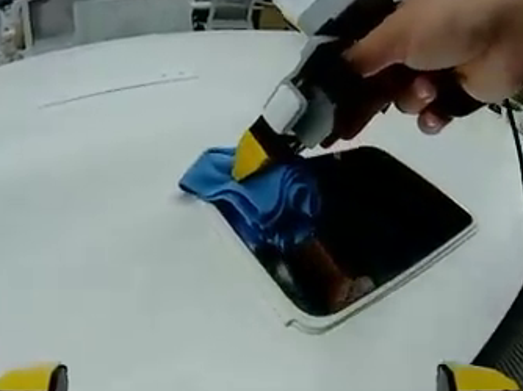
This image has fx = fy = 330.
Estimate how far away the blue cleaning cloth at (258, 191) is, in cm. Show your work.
True span ≈ 6.1 cm
Edges: (231, 223), (281, 165)
Span in pixels = sqrt((281 - 231)^2 + (223 - 165)^2) = 77 px
Depth = focal length * true span / span in pixels = 330 * 6.1 / 77 = 26.1 cm
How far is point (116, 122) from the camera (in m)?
0.415
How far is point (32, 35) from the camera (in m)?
1.370
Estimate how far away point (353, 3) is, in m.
0.156
